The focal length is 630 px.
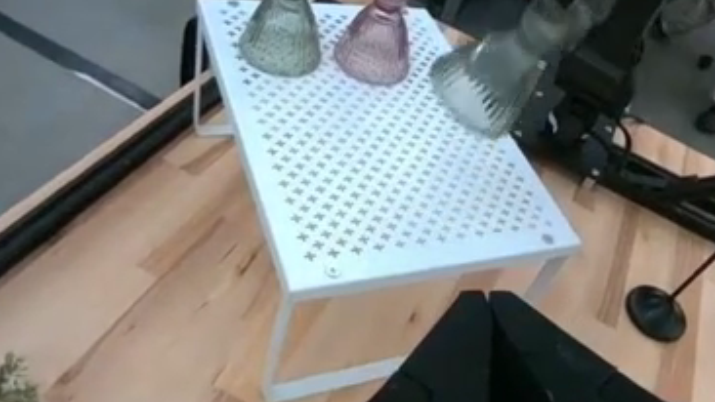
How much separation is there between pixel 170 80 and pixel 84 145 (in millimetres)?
369

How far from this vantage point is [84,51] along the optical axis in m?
2.056

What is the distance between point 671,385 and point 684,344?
6.6 cm

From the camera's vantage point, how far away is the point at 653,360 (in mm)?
642

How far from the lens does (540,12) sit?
0.414 metres

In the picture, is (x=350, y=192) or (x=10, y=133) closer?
(x=350, y=192)

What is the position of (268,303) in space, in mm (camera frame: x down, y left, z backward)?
(93, 79, -588)

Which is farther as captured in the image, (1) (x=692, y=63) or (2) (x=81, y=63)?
(1) (x=692, y=63)

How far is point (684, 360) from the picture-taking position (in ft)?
2.127

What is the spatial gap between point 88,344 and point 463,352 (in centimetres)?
51.0

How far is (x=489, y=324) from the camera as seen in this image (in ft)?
0.290

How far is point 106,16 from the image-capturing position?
2193mm

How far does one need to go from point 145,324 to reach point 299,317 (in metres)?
0.129

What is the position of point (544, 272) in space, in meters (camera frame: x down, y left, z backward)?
(0.063, -0.166, -0.546)

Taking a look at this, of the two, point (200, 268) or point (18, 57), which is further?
point (18, 57)

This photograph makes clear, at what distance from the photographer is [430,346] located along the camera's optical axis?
3.23 inches

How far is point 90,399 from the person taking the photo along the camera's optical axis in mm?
497

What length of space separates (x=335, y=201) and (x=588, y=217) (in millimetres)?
433

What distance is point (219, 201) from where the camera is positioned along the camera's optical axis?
658 millimetres

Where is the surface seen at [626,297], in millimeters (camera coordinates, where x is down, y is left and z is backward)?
(111, -309, -695)

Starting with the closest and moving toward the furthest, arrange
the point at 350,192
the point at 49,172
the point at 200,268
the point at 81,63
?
the point at 350,192, the point at 200,268, the point at 49,172, the point at 81,63

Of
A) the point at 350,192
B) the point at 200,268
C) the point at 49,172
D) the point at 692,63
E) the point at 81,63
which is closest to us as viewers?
the point at 350,192

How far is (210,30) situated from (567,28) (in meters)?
0.314
